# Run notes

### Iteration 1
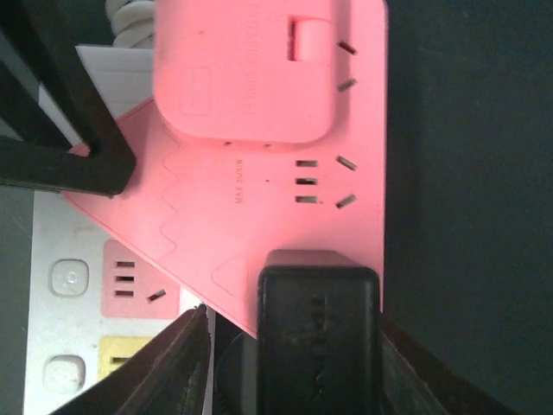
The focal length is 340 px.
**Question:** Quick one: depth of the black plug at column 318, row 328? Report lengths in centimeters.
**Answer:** approx. 7.3 cm

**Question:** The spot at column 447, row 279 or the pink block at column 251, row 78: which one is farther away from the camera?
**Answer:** the spot at column 447, row 279

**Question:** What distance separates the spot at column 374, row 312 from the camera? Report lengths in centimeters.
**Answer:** approx. 7.4 cm


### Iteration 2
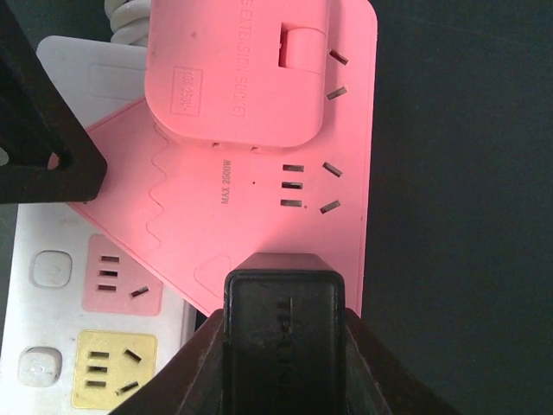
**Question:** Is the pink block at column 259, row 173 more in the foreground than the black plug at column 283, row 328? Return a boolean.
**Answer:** false

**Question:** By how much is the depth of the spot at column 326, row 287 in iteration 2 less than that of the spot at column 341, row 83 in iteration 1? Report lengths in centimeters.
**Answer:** 3.7 cm

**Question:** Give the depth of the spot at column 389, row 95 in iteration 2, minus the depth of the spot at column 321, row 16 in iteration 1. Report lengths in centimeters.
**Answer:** 8.2 cm

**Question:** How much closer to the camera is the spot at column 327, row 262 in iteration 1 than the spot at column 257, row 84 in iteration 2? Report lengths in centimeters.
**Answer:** 2.5 cm

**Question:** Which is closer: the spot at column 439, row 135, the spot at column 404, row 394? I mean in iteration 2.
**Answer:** the spot at column 404, row 394

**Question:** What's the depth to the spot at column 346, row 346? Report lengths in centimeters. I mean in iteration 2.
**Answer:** approx. 8.3 cm

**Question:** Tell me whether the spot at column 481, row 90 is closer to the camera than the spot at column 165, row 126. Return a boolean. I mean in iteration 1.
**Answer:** false

